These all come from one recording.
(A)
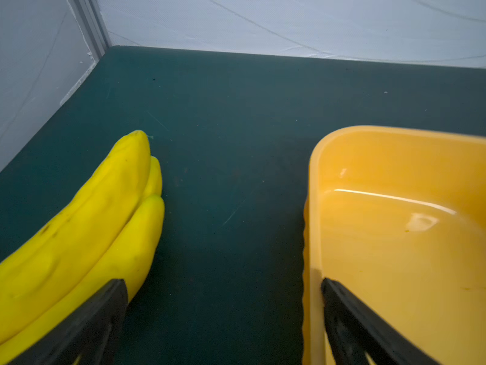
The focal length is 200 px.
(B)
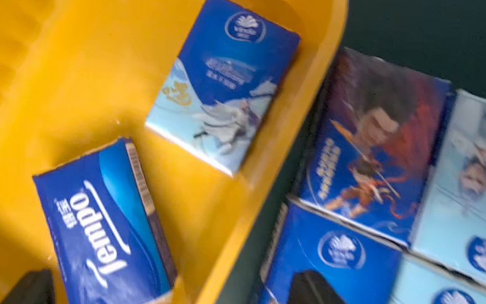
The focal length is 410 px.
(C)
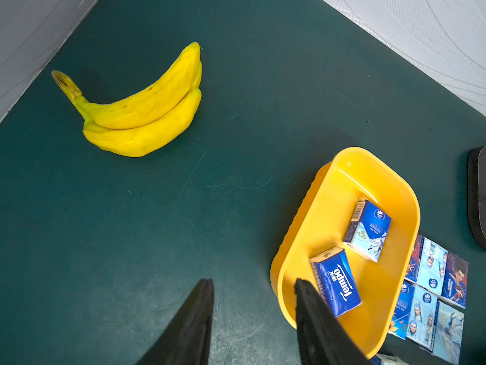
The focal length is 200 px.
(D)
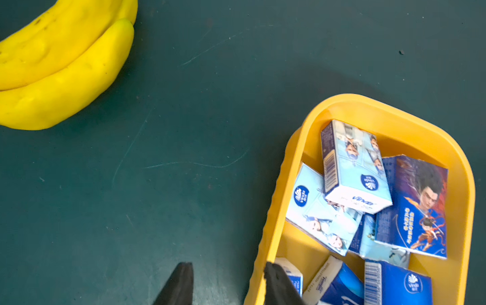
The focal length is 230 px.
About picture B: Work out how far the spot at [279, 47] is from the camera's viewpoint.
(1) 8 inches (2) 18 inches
1
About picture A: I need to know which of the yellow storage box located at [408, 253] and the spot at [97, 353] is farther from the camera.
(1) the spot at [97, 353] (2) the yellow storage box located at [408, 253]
2
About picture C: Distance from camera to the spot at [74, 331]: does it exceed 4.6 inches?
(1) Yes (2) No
1
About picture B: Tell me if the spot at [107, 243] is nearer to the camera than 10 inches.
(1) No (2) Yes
2
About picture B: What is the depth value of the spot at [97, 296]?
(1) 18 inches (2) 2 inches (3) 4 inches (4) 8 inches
4
